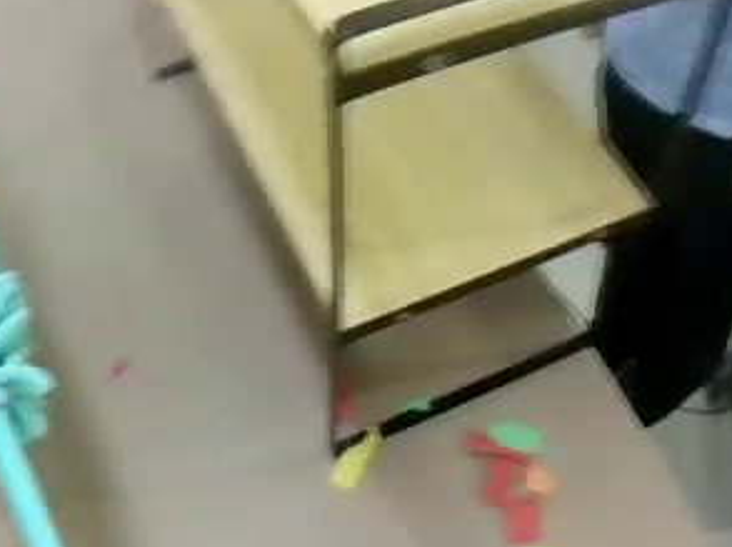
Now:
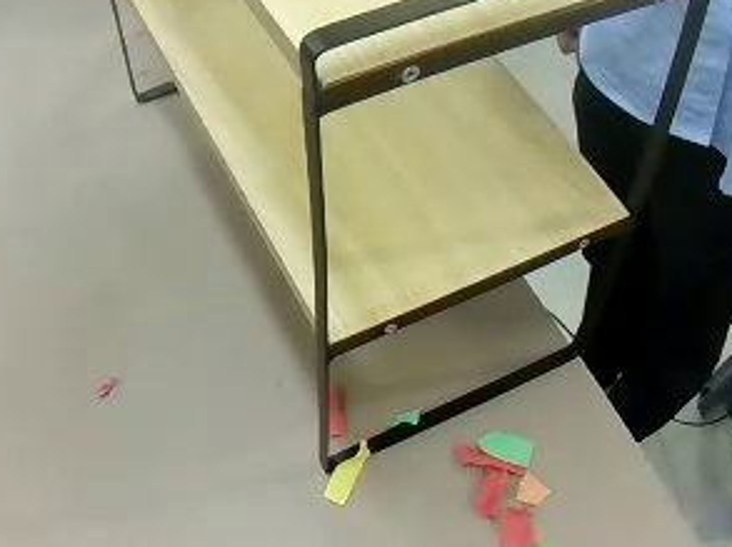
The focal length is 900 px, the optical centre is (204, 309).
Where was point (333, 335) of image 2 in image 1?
[347, 322]
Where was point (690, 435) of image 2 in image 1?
[696, 425]
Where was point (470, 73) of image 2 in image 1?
[493, 63]
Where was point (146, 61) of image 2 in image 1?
[163, 36]
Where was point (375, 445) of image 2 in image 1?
[385, 431]
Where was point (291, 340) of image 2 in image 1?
[303, 326]
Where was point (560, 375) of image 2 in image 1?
[572, 364]
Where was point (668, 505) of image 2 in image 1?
[678, 499]
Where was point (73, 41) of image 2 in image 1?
[90, 17]
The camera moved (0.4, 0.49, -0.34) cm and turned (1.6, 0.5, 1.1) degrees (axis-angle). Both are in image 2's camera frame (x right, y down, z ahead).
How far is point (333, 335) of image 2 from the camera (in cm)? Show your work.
In image 1: (347, 322)
Lens distortion: small
With the camera's turn undone = (347, 322) rotated by (-1.6, -0.5, -1.1) degrees = (340, 344)
Shift in y = 344 - 335 = 9 px, too small to triangulate
Depth by eye ≈ 46.4 cm
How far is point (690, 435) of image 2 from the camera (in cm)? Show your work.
In image 1: (696, 425)
Lens distortion: too large to triangulate
Depth by eye ≈ 142.4 cm
